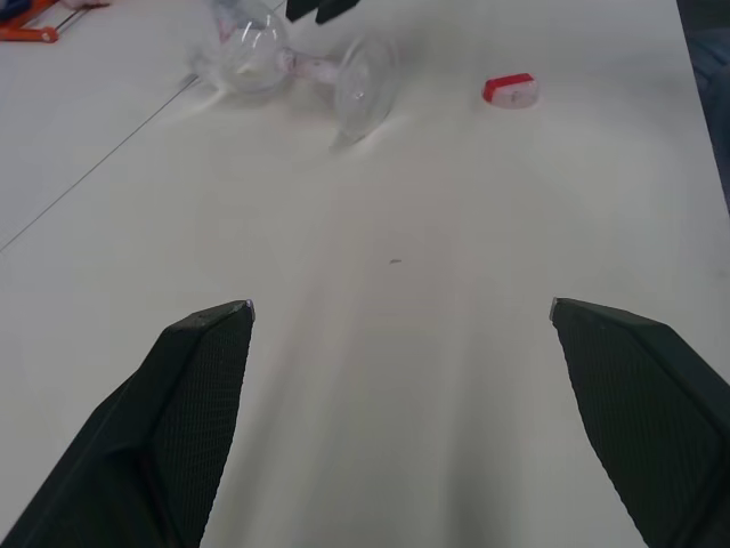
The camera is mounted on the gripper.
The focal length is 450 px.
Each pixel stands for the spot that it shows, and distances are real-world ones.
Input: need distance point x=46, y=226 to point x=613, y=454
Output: 297 mm.
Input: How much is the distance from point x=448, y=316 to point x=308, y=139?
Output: 162 mm.
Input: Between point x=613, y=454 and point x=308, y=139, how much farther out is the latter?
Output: 219 mm.
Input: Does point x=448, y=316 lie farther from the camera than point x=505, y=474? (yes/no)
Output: Yes.
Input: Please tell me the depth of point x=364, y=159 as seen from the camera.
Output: 280 mm.
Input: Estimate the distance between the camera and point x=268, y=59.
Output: 311 mm.
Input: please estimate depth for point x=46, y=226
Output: 258 mm.
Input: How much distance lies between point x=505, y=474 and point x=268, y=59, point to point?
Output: 292 mm.
